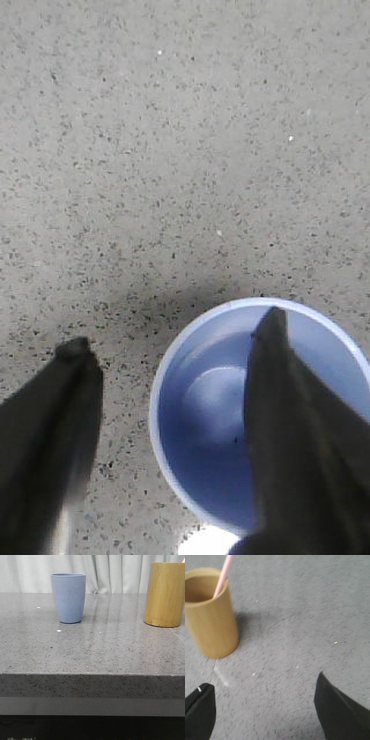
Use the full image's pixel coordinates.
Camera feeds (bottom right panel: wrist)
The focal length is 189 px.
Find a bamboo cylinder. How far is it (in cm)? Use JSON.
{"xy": [209, 620], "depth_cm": 26.9}
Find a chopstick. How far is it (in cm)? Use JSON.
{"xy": [223, 576], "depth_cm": 26.3}
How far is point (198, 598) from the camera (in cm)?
31.9
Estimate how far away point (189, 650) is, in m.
0.365
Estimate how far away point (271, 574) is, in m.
0.483
